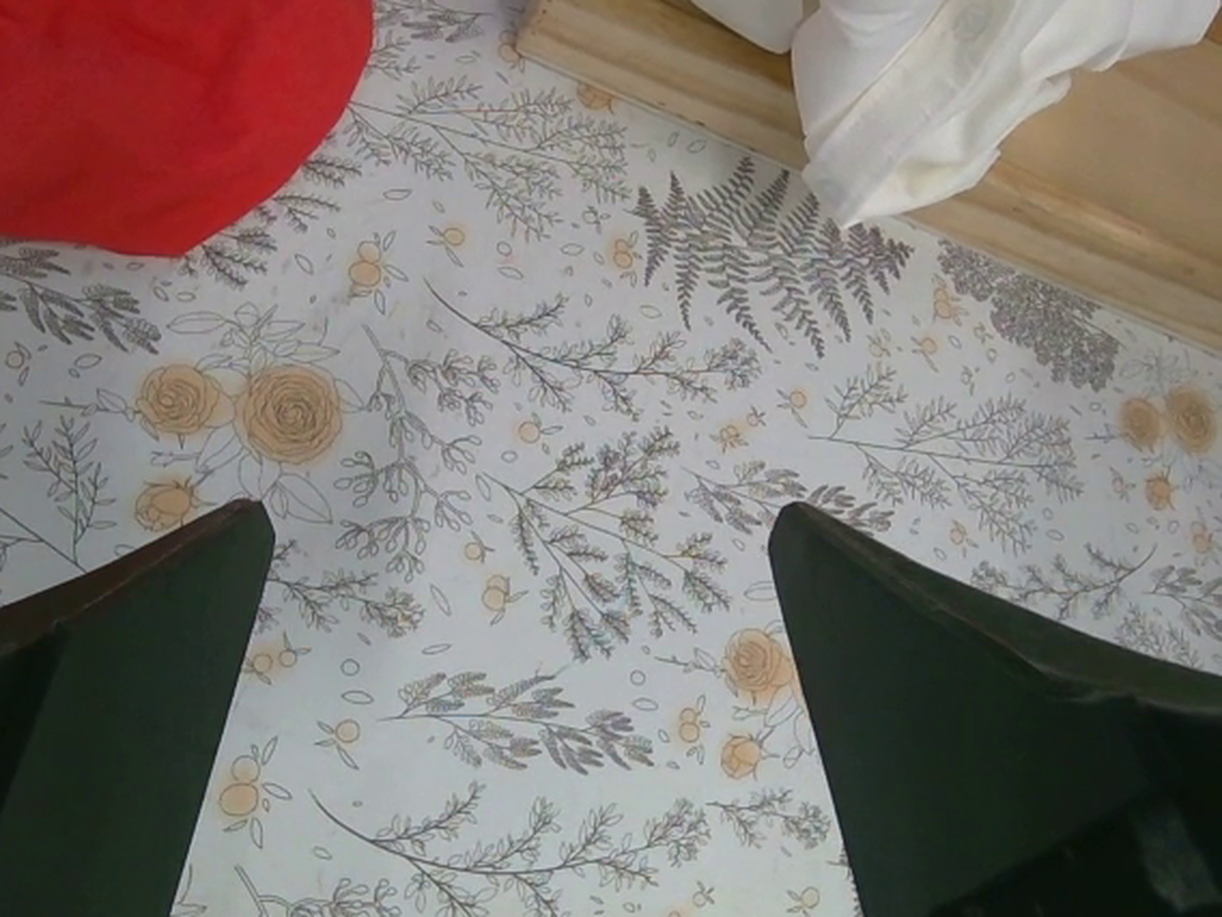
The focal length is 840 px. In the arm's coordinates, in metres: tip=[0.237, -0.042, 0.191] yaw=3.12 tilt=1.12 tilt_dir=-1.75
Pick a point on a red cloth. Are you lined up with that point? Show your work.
Red cloth: pixel (87, 65)
Going straight down, the gripper lands at: (378, 564)
Offset right in the image ≈ -0.113 m
Offset up in the image ≈ 0.168 m
Image right, in the arm's axes = (cos(yaw), sin(yaw)) = (cos(3.12), sin(3.12)) = (-1.000, 0.022)
Image up, in the arm's axes = (-sin(yaw), cos(yaw)) = (-0.022, -1.000)
Move = offset right × image right + offset up × image up = -0.113 × (-1.000, 0.022) + 0.168 × (-0.022, -1.000) = (0.109, -0.170) m
Target = tip + move = (0.237, -0.042) + (0.109, -0.170) = (0.346, -0.212) m
Distance to move = √(0.109² + (-0.170)²) = 0.202 m
Lined up (within 0.02 m)? 0.202 ≥ 0.02, so no
